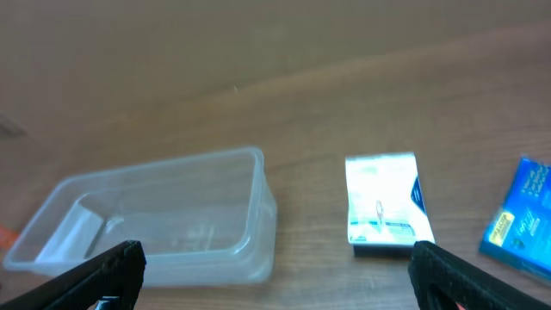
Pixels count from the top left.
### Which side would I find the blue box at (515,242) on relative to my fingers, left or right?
right

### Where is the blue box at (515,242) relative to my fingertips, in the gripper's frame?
right by 21.4 centimeters / down by 10.3 centimeters / forward by 12.1 centimeters

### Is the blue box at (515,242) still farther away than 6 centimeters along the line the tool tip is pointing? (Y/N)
Y

